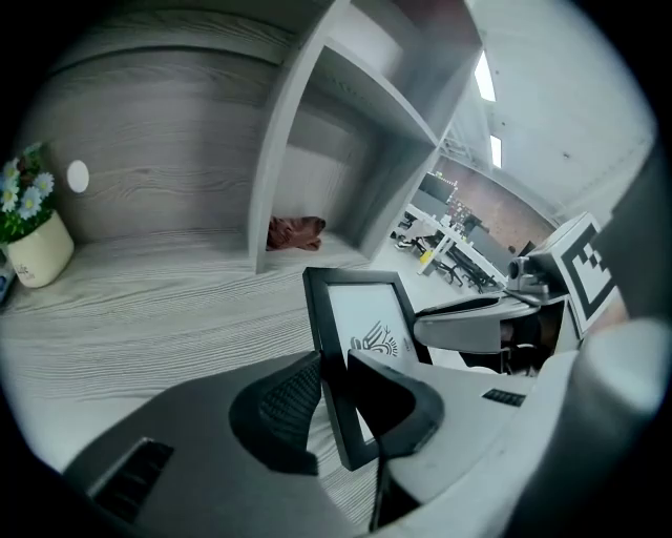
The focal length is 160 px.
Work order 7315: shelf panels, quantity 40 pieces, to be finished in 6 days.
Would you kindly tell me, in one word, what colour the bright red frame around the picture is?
Black
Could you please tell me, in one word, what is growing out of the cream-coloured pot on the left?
Flowers
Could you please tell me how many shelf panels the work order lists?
40 pieces
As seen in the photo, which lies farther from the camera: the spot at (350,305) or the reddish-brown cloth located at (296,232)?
reddish-brown cloth located at (296,232)
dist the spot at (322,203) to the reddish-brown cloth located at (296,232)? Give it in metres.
0.111
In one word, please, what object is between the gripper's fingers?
Frame
